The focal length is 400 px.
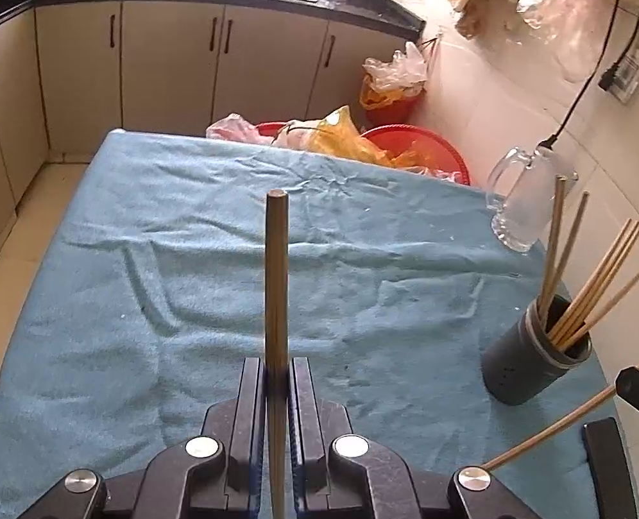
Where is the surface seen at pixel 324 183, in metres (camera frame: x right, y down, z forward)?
(0.008, -0.105, 0.538)

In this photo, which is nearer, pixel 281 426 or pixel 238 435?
pixel 238 435

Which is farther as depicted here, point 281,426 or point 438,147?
point 438,147

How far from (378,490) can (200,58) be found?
1.482 meters

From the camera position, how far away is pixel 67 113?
1292 mm

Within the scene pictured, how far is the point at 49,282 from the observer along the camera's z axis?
0.312 meters

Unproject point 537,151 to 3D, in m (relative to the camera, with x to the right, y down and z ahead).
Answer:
(0.317, -0.154, 0.493)

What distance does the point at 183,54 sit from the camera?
4.026 ft

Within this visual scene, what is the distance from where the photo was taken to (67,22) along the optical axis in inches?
40.02

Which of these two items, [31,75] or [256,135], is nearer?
[256,135]

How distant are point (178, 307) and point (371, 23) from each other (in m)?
1.307

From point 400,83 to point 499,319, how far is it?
979 millimetres

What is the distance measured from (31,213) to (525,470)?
1.670 m

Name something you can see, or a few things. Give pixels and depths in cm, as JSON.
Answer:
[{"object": "wooden chopstick", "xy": [277, 283], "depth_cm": 10.8}, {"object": "blue towel", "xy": [165, 302], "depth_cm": 34.2}]

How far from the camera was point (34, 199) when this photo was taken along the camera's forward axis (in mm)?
1290

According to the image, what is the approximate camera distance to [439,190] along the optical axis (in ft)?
2.022

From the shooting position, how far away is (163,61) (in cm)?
123.3

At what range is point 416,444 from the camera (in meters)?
0.316
